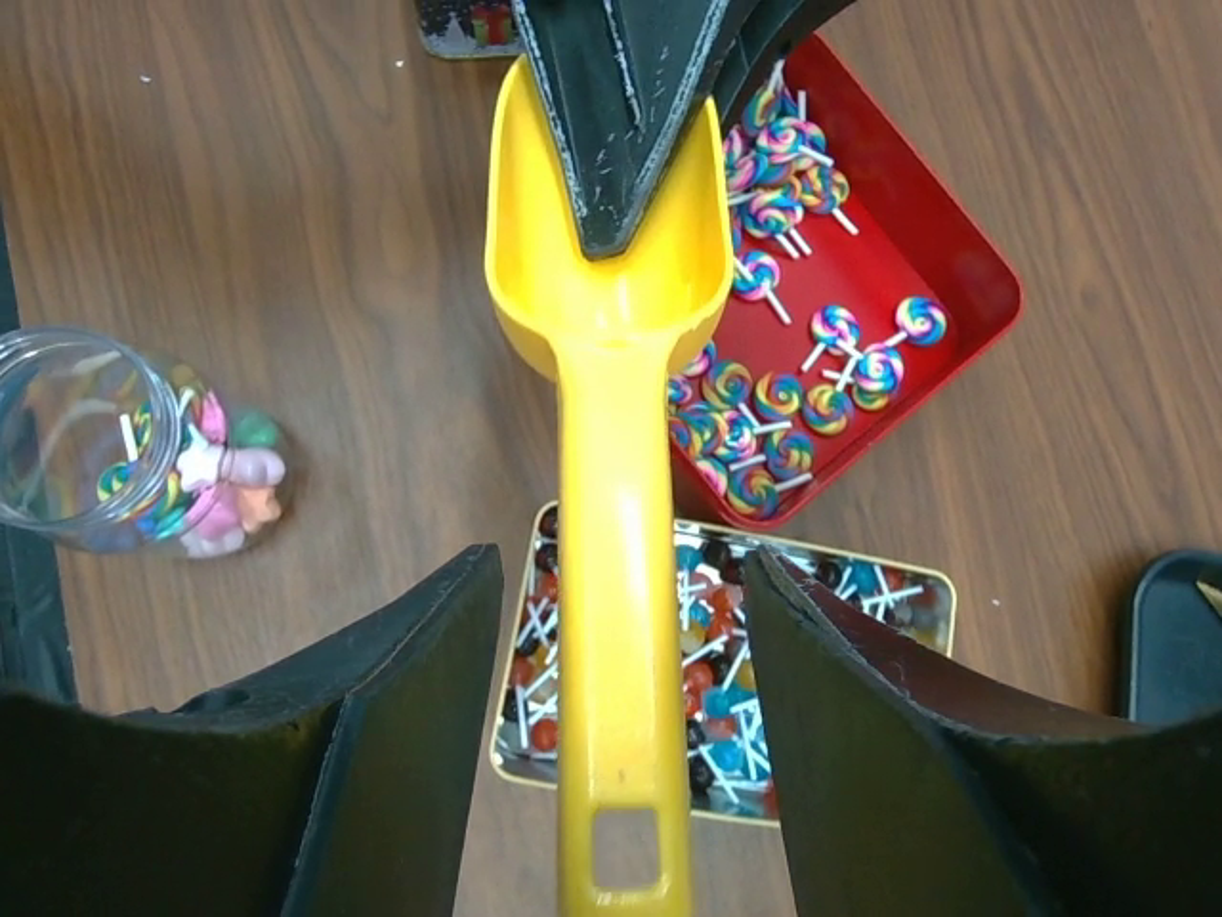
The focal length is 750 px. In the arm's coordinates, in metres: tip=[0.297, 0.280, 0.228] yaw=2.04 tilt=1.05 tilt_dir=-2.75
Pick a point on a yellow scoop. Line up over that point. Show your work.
Yellow scoop: at (579, 306)
Where the gripper would land: (619, 560)
Error right in the picture ≈ -0.005 m
Error up in the picture ≈ 0.070 m
Picture right, in the arm's axes = (cos(yaw), sin(yaw)) = (cos(2.04), sin(2.04)) = (-0.452, 0.892)
Picture up, in the arm's axes = (-sin(yaw), cos(yaw)) = (-0.892, -0.452)
Move = error right * picture right + error up * picture up = -0.005 * (-0.452, 0.892) + 0.070 * (-0.892, -0.452) = (-0.060, -0.036) m
Target = tip + move = (0.297, 0.280) + (-0.060, -0.036) = (0.237, 0.244) m
Length of the move = sqrt((-0.060)^2 + (-0.036)^2) = 0.070 m
Lined up already (within 0.02 m)? 0.070 >= 0.02, so no
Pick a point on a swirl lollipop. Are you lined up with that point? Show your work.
Swirl lollipop: at (829, 409)
Where the gripper would land: (619, 560)
Error right in the picture ≈ 0.135 m
Error up in the picture ≈ 0.087 m
Picture right, in the arm's axes = (cos(yaw), sin(yaw)) = (cos(2.04), sin(2.04)) = (-0.452, 0.892)
Picture up, in the arm's axes = (-sin(yaw), cos(yaw)) = (-0.892, -0.452)
Move = error right * picture right + error up * picture up = 0.135 * (-0.452, 0.892) + 0.087 * (-0.892, -0.452) = (-0.139, 0.081) m
Target = tip + move = (0.297, 0.280) + (-0.139, 0.081) = (0.158, 0.361) m
Length of the move = sqrt((-0.139)^2 + 0.081^2) = 0.161 m
Lined up (within 0.02 m)? 0.161 >= 0.02, so no
